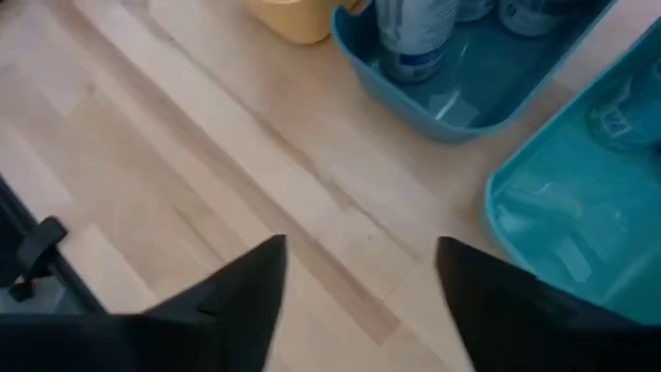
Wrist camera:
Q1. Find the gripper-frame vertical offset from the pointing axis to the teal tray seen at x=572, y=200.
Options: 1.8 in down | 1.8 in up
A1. 1.8 in down

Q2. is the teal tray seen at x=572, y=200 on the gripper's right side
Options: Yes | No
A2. Yes

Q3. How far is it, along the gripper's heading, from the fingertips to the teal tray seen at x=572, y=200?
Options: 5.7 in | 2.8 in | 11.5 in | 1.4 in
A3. 5.7 in

